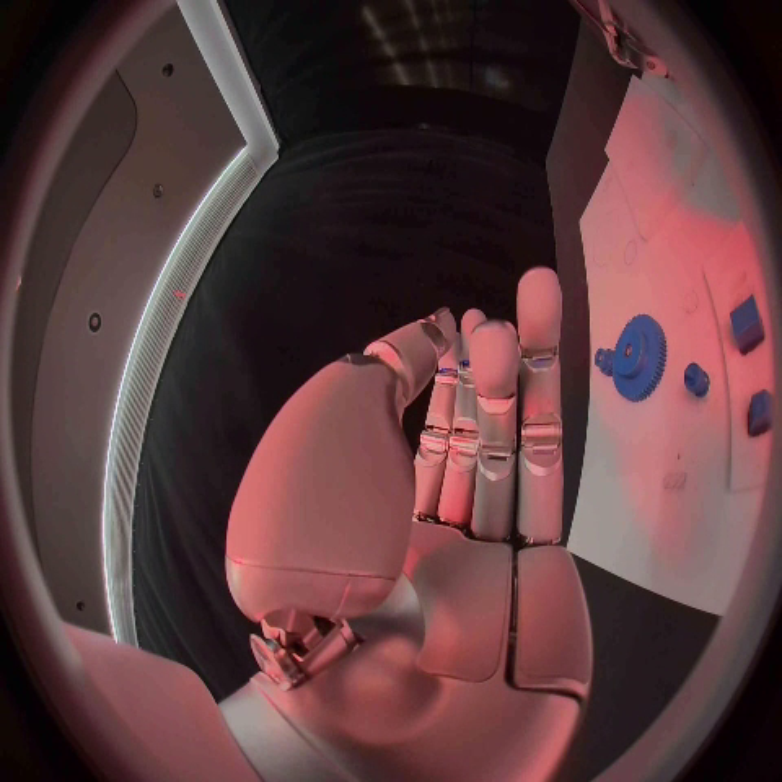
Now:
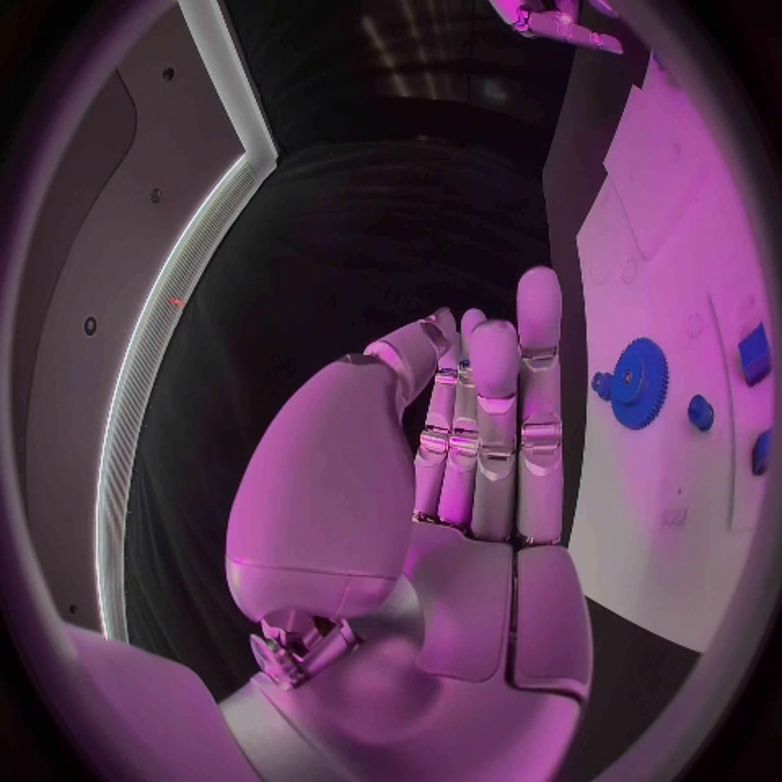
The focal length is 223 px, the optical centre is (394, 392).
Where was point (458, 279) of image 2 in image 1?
[462, 265]
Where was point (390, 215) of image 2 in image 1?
[393, 204]
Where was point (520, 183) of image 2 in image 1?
[523, 170]
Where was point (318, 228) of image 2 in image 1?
[322, 218]
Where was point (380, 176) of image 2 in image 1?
[383, 165]
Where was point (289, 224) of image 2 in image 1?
[292, 215]
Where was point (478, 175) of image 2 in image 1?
[481, 162]
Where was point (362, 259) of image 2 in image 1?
[366, 248]
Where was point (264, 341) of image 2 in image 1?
[270, 331]
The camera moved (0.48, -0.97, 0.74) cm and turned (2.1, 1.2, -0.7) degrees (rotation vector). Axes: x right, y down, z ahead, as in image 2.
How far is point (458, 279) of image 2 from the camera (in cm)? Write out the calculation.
Same point in image 1: (462, 265)
Lens distortion: too large to triangulate
Depth by eye ≈ 60.9 cm
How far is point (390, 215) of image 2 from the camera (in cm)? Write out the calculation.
Same point in image 1: (393, 204)
Lens distortion: too large to triangulate
Depth by eye ≈ 73.4 cm
